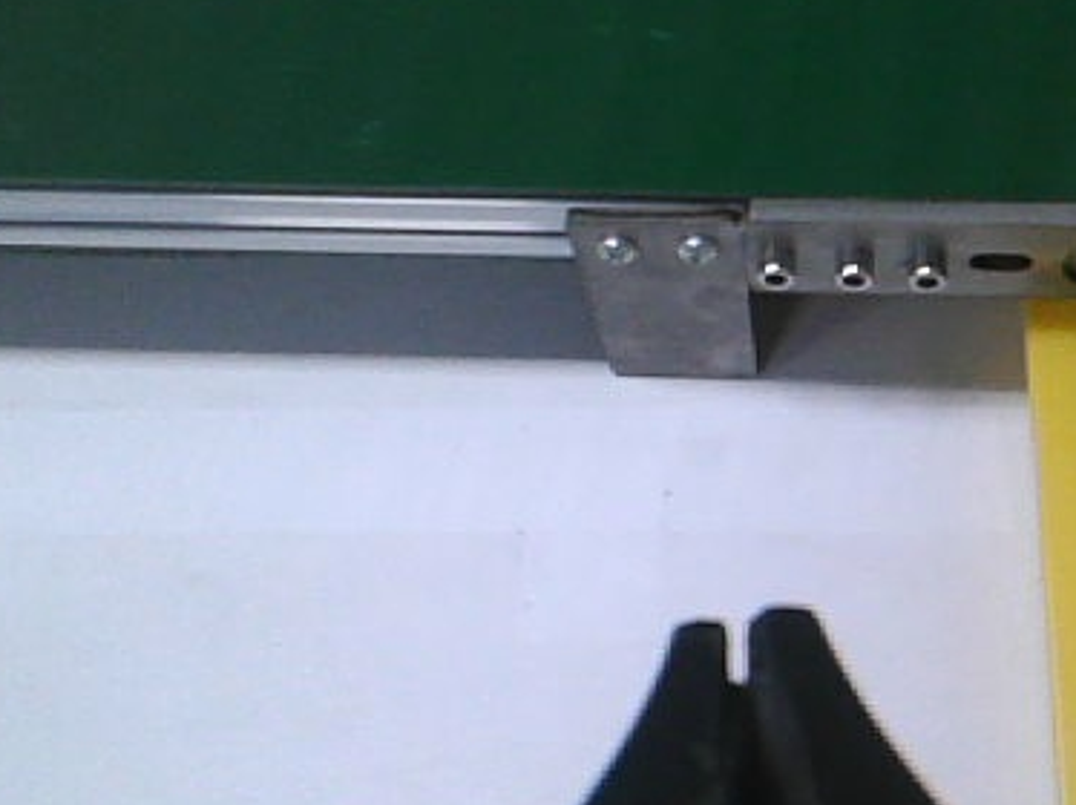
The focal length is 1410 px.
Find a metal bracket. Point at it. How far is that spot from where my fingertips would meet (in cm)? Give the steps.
Where the fingertips would meet: pixel (769, 729), depth ≈ 11.7 cm
Metal bracket: pixel (663, 271), depth ≈ 28.1 cm
Ahead = object depth − fingertip depth = 28.1 − 11.7 = 16.4 cm
Right of the fingertips ≈ -1.7 cm
Down from the fingertips ≈ -4.6 cm
Total distance = √(ahead² + right² + down²) = √(16.4² + (-1.7)² + (-4.6)²) = 17.1 cm
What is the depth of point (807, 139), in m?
0.271
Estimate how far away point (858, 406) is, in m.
0.322
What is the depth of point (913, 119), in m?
0.272
